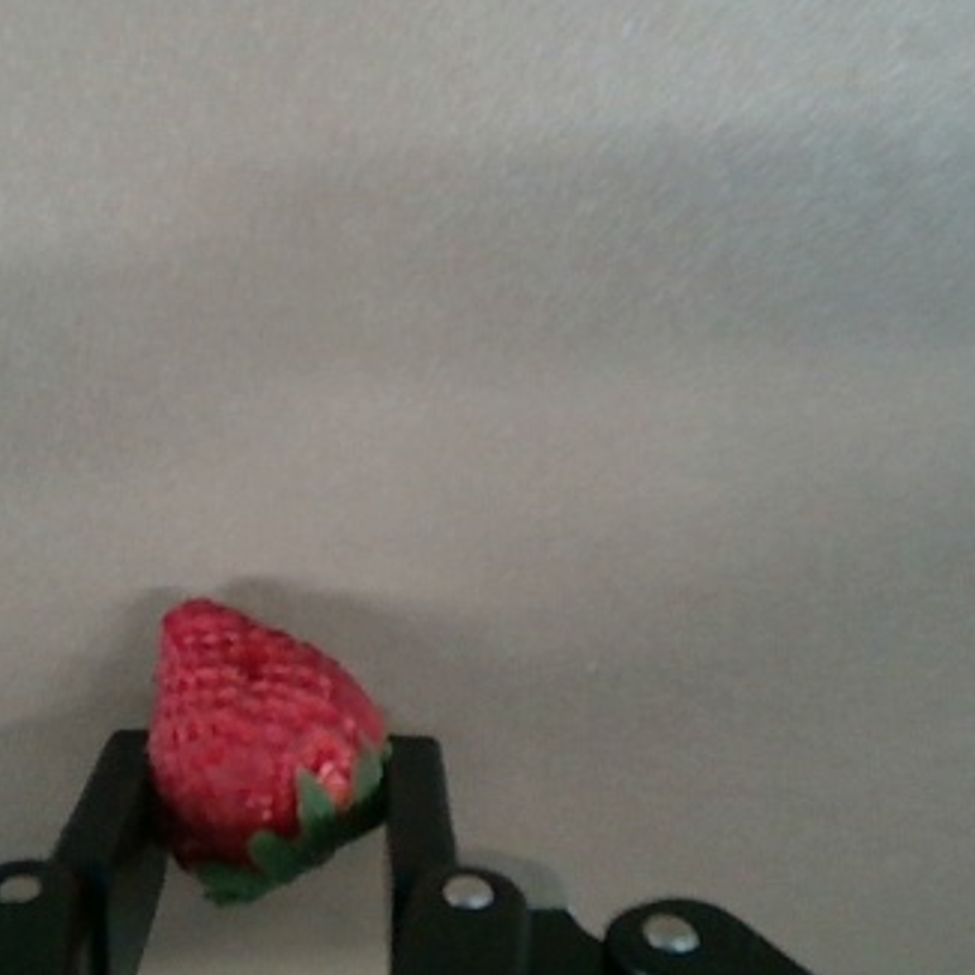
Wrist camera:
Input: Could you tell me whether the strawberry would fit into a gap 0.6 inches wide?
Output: no
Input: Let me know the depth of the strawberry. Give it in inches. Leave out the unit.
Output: 5.6
